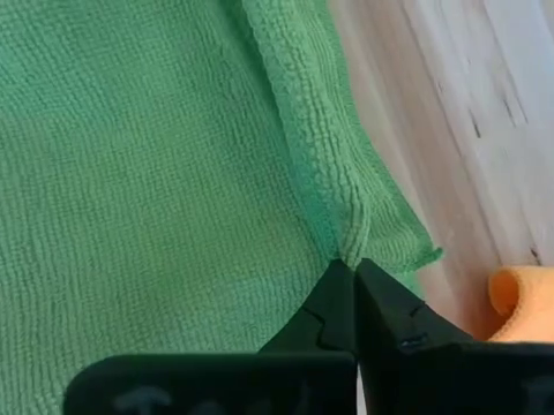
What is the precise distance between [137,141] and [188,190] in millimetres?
26

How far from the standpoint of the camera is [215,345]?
0.138 meters

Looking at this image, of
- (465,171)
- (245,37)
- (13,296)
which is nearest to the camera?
(13,296)

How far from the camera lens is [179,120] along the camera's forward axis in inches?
5.83

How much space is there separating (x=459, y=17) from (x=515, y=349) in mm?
213

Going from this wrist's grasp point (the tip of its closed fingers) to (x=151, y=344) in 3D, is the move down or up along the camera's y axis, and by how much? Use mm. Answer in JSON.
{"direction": "down", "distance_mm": 29}

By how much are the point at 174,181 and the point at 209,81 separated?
4.3cm

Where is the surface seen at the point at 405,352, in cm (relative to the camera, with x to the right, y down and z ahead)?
(2.0, 2.3, 5.8)

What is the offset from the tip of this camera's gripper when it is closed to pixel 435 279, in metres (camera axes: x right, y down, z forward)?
(0.055, 0.015, 0.064)

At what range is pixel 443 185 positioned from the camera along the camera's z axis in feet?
0.588

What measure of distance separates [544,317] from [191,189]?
0.532 feet

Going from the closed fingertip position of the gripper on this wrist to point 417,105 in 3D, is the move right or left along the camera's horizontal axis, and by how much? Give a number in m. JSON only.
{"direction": "right", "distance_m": 0.050}

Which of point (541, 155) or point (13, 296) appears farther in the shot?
point (541, 155)

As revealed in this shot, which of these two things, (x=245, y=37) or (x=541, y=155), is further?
(x=541, y=155)

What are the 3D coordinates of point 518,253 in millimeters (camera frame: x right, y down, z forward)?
(127, 24, 186)

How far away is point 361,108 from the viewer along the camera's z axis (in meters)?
0.173

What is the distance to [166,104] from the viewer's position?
148 mm

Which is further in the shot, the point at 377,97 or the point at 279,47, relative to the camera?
the point at 377,97

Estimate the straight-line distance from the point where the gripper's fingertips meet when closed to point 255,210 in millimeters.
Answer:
53

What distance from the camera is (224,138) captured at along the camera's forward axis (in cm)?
15.0

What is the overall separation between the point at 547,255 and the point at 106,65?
8.99 inches

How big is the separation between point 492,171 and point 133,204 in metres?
0.172

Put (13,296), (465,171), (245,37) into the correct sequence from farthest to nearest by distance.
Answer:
(465,171) → (245,37) → (13,296)

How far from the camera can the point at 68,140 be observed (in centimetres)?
13.7

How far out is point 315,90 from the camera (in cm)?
13.4

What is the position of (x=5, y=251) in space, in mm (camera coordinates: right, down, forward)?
(-87, 14, 127)

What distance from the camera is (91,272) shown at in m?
0.134
